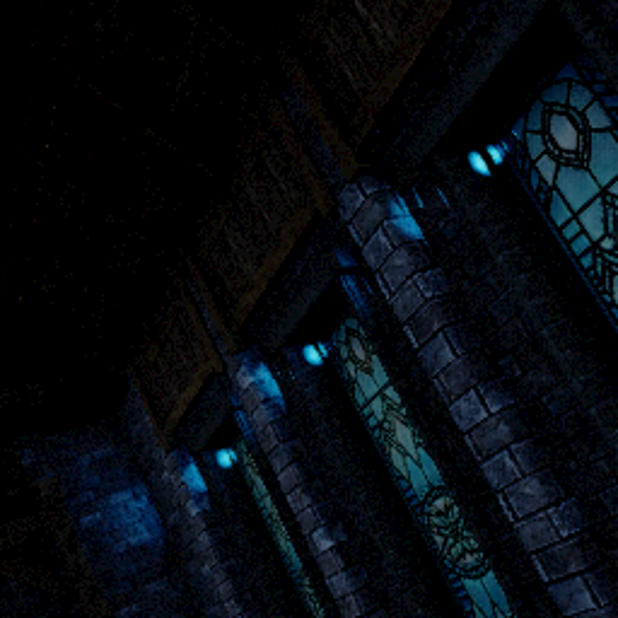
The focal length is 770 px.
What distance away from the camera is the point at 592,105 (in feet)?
16.4

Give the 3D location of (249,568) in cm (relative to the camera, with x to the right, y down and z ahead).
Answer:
(-79, 351, 1007)

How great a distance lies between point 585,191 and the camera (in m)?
5.14

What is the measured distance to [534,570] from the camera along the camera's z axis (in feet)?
19.1

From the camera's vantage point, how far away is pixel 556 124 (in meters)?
5.23

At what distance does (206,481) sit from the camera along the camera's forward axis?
10.6 m

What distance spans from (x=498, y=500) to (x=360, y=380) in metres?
2.02

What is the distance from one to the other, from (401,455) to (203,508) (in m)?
4.23

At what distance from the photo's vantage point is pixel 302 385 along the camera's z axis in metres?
7.81

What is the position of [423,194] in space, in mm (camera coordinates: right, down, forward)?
(878, -845, 6022)

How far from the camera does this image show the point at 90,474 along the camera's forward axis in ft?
39.0

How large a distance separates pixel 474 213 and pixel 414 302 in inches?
33.3

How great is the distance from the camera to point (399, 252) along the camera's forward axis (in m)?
5.97

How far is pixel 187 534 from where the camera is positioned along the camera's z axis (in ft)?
36.5

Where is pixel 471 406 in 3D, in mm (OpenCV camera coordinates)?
(1198, 742, 5647)
